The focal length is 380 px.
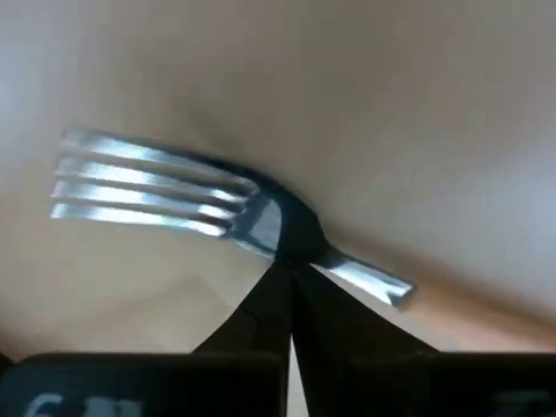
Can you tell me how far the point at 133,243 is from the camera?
10.2cm

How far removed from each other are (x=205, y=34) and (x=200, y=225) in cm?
4.6

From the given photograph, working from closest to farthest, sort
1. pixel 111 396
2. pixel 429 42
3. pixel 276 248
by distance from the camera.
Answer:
pixel 111 396
pixel 429 42
pixel 276 248

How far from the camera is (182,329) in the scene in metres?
0.123

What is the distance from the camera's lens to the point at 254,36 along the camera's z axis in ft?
0.235

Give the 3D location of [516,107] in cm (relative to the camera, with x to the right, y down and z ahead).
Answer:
(4.5, -1.9, 7.5)

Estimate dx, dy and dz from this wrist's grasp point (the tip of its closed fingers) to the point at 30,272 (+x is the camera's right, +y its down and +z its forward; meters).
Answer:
(-0.083, 0.001, 0.007)

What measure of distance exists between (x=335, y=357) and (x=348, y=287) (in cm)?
4.3

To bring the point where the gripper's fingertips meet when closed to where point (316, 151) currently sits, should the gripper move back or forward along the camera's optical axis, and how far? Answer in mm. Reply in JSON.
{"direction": "back", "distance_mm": 26}

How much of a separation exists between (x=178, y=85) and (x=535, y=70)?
0.222ft

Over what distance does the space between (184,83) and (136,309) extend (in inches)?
3.03

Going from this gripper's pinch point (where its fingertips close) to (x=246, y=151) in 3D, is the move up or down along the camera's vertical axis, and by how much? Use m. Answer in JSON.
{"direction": "up", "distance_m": 0.033}

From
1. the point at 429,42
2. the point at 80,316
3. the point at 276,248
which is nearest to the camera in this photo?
the point at 429,42

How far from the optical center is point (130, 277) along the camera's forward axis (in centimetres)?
11.0

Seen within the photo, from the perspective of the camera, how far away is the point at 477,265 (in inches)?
3.86

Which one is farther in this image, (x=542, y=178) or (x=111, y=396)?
(x=542, y=178)

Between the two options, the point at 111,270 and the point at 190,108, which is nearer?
the point at 190,108

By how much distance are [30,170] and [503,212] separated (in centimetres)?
11.6

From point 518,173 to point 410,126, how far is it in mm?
26

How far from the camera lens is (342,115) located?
0.079 m

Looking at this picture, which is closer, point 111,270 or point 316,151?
point 316,151

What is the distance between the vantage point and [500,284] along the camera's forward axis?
101mm

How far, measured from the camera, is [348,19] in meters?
0.069

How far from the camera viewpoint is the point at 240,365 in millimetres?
35

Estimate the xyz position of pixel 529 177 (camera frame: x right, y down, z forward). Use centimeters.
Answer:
(5.3, -0.6, 8.3)

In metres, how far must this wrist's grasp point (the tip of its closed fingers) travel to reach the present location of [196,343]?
0.043

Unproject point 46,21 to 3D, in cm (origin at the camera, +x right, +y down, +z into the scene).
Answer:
(-4.7, -3.8, 7.2)
